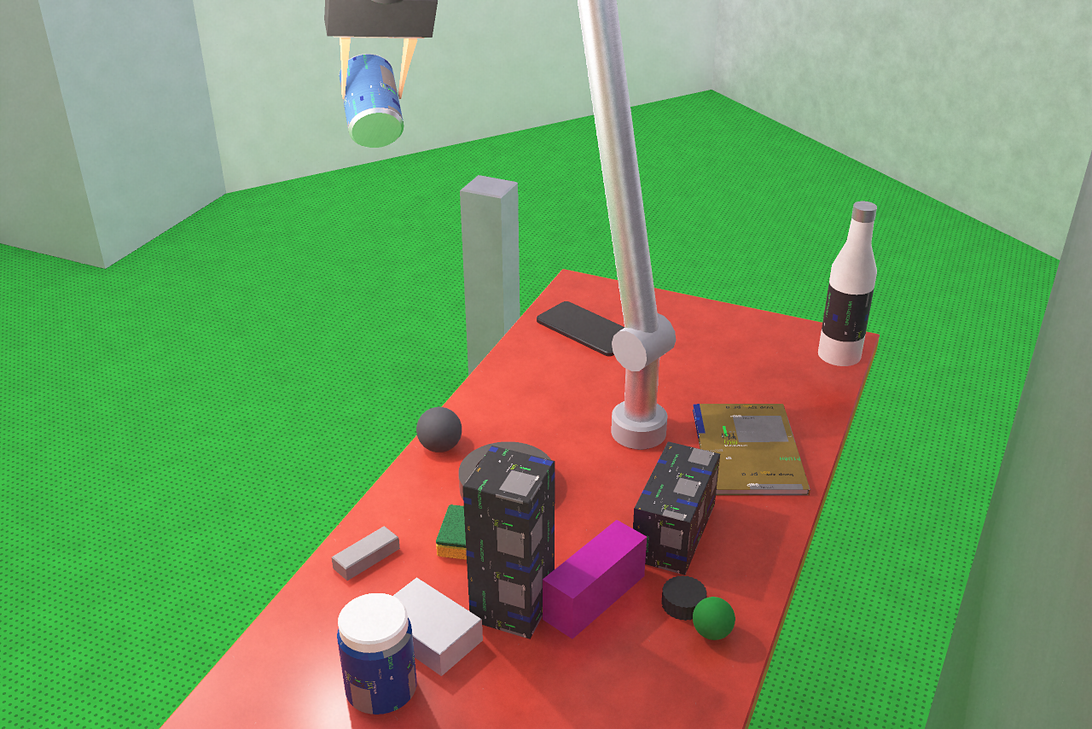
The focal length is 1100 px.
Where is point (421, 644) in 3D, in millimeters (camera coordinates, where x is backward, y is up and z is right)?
(-1082, -274, -122)

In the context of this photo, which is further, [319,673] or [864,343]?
[864,343]

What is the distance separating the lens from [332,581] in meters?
1.194

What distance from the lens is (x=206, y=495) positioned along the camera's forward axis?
104.09 inches

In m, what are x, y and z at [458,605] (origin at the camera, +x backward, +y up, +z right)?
(-1.121, -0.245, -0.089)

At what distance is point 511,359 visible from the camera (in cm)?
155.9

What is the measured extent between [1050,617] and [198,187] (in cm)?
359.6

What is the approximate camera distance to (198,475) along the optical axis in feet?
8.876

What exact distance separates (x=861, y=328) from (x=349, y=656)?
2.810 feet

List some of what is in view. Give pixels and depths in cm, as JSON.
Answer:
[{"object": "phone", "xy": [581, 326], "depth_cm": 161.8}]

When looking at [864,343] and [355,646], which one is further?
[864,343]

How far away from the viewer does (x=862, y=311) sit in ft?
4.917

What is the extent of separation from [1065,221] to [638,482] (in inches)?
110.29

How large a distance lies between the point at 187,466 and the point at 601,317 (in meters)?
1.500

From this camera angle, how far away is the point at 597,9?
115.3 centimetres

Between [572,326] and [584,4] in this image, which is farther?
[572,326]

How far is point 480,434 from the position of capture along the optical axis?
1.414 m

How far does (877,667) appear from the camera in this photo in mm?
2204
